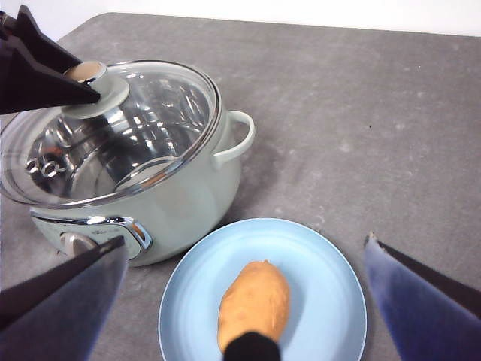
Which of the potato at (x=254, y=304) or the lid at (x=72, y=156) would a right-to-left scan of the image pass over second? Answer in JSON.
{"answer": "the lid"}
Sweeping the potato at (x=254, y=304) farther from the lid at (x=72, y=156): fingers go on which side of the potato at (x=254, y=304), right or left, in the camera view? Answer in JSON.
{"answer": "left"}
